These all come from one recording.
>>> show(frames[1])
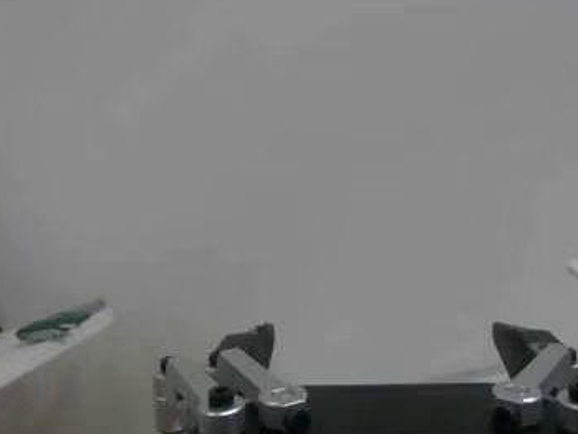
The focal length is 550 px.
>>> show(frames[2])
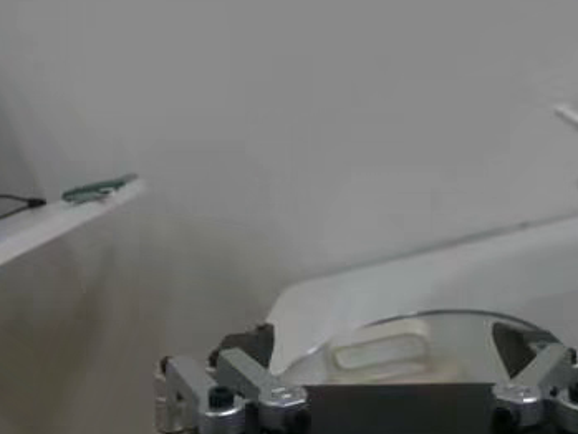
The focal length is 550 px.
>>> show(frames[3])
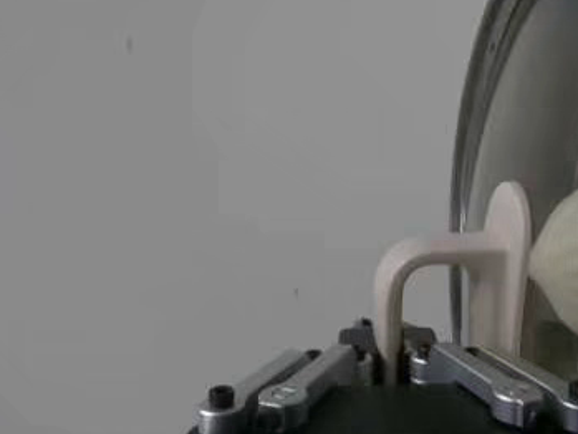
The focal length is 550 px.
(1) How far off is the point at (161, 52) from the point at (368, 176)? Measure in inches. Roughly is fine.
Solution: 8 inches
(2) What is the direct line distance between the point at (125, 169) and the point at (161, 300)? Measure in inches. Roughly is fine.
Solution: 5 inches
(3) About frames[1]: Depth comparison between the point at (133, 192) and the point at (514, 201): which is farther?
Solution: the point at (133, 192)
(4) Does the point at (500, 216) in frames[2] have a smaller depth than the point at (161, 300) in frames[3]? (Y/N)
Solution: N
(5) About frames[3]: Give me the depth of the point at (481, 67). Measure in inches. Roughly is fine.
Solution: 10 inches
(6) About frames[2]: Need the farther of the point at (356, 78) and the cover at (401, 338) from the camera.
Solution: the point at (356, 78)
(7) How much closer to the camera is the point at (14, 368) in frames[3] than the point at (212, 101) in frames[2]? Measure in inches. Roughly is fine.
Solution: 8 inches
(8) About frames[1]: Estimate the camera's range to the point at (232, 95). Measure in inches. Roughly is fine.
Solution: 27 inches
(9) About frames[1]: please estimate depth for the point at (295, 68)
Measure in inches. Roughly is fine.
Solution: 26 inches
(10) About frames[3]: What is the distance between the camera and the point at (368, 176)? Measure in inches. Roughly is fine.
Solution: 19 inches
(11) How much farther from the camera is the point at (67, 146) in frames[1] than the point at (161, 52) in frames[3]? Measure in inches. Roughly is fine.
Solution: 10 inches
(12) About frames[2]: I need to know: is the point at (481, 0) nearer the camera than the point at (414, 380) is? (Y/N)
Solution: N
